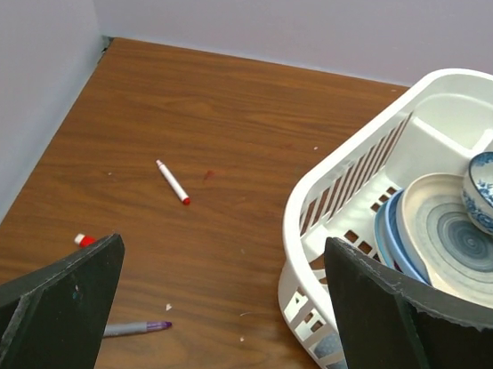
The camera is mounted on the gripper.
required lateral move for the white pen at (169, 177): Left
the white pen at (169, 177) along-axis offset from fingertips: 0.251m
